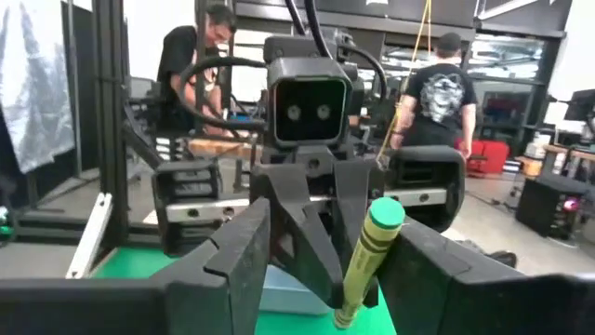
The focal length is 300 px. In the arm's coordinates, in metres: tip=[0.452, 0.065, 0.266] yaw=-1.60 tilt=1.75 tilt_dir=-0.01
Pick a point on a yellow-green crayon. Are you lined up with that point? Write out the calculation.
Yellow-green crayon: at (385, 218)
Going straight down, the gripper lands at: (318, 272)
Gap right in the image: about 0.011 m
Gap up in the image: about -0.030 m (measured in the arm's xy plane; from this camera angle, the point appears above the landing spot)
Image right, in the arm's axes = (cos(yaw), sin(yaw)) = (cos(-1.60), sin(-1.60)) = (-0.029, -1.000)
Image up, in the arm's axes = (-sin(yaw), cos(yaw)) = (1.000, -0.029)
Move = gap right * image right + gap up * image up = 0.011 * (-0.029, -1.000) + (-0.030) * (1.000, -0.029) = (-0.030, -0.010) m
Goal = tip + move = (0.452, 0.065) + (-0.030, -0.010) = (0.422, 0.055) m
Distance to move = sqrt((-0.030)^2 + (-0.010)^2) = 0.032 m
Lined up (within 0.02 m)? 0.032 >= 0.02, so no
